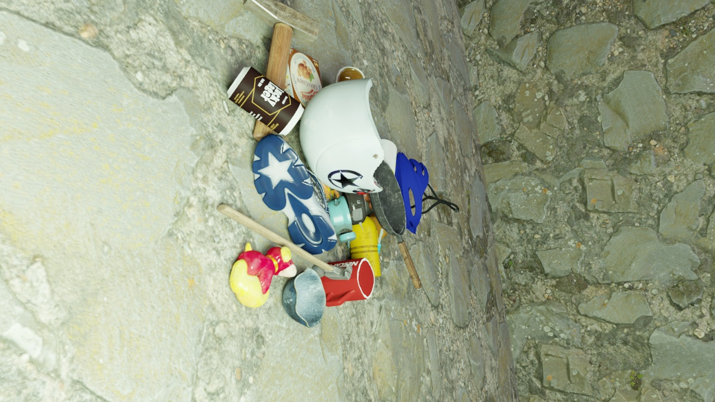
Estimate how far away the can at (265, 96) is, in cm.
93.4
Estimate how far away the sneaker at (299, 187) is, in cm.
102.7
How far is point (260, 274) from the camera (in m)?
0.854
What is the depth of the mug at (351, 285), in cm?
110.4
